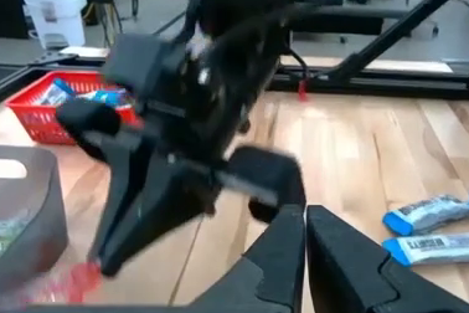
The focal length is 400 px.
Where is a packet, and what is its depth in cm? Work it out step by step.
Location: (415, 220)
Endpoints: (423, 200), (432, 228)
Apparent size = √((432 - 423)² + (228 - 200)²) = 29 px
Real size ≈ 2.7 cm
Depth = focal length × real size / apparent size = 400 × 2.7 / 29 = 37.2 cm
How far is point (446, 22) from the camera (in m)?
4.11
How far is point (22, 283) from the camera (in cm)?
28.6
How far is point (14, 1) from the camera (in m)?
3.58
